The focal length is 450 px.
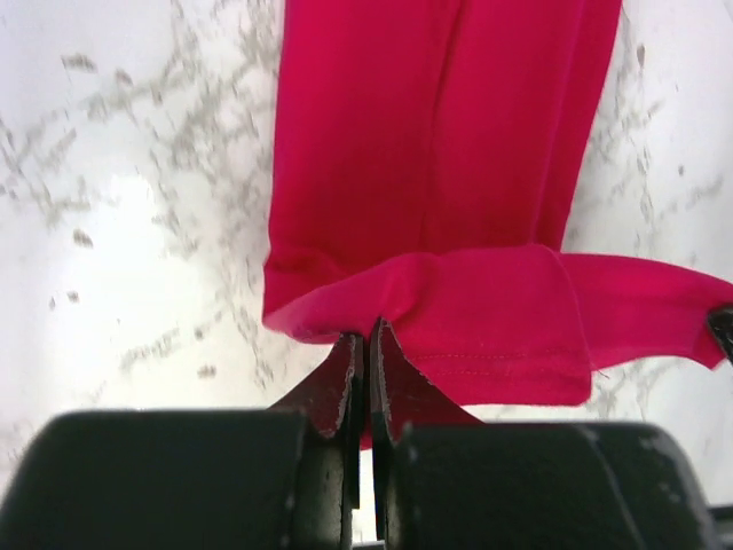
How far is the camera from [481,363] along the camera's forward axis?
0.168 m

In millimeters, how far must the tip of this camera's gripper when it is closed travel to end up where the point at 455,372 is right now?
40

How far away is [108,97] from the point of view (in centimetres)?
23.6

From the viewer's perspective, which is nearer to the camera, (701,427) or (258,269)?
(258,269)

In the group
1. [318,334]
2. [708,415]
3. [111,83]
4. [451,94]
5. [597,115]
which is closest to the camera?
[318,334]

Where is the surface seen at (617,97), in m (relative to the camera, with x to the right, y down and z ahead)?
(0.176, -0.129, 0.320)

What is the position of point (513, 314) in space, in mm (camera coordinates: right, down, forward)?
(51, 14, 163)

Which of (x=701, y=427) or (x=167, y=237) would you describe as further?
(x=701, y=427)

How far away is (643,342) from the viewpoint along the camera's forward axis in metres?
0.204

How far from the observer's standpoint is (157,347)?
26.9cm

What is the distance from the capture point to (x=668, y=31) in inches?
12.60

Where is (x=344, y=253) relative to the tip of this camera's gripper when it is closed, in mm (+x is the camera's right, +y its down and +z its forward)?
(-16, -33, 128)

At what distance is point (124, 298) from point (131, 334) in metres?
0.022

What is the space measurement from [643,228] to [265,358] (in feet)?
0.990

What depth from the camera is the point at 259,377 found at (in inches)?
11.42

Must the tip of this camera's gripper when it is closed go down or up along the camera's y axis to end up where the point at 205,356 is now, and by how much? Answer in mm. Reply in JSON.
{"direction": "down", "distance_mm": 31}

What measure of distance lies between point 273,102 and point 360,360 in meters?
0.200

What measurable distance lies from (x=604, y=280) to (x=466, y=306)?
0.231 feet

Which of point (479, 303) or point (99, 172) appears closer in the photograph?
point (479, 303)

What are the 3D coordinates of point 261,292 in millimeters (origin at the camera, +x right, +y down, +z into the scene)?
(-69, 10, 279)

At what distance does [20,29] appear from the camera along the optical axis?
0.221 meters

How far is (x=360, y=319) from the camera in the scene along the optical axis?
0.141m

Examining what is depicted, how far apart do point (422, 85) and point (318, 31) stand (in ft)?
0.220

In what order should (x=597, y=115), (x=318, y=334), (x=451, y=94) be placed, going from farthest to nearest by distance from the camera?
(x=597, y=115) → (x=451, y=94) → (x=318, y=334)

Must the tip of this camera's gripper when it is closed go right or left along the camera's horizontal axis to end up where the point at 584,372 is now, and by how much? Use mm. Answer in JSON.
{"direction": "right", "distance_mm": 85}

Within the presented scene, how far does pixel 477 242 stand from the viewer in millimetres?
299
